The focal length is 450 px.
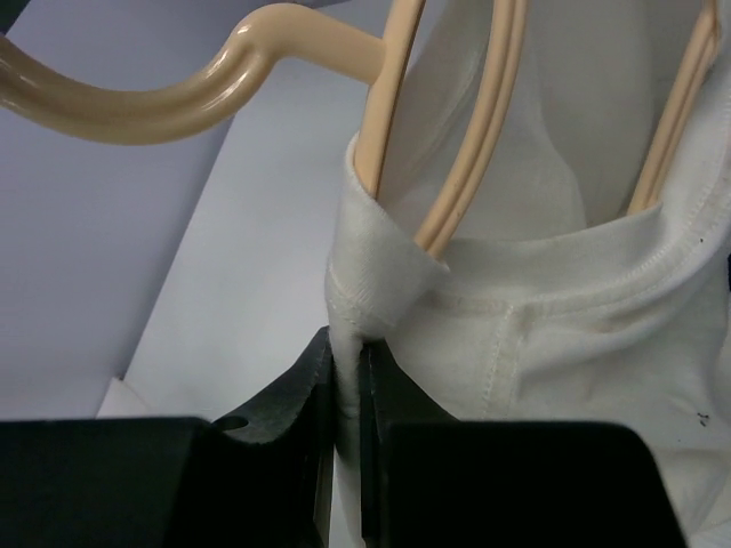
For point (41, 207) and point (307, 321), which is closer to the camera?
point (307, 321)

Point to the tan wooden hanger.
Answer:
[173, 109]

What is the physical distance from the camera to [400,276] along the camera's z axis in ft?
0.396

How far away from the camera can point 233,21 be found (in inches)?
29.54

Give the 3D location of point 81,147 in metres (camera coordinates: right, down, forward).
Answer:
(-0.410, -0.186, 0.640)

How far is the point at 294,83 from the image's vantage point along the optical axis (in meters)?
0.715

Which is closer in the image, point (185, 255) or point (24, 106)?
point (24, 106)

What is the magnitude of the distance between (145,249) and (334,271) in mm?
724

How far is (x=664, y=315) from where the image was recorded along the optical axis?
0.641 ft

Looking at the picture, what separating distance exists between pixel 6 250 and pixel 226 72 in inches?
26.94

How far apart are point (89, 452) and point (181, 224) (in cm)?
81.4

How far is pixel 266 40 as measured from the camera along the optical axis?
101 millimetres

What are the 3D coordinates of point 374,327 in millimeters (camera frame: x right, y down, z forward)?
(2, 14, 123)

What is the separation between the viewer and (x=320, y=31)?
104mm

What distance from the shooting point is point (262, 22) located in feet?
0.329

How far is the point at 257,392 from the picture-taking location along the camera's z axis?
55.5 cm

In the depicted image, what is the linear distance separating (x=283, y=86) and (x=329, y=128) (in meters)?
0.167

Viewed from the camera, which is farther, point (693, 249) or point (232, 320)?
point (232, 320)
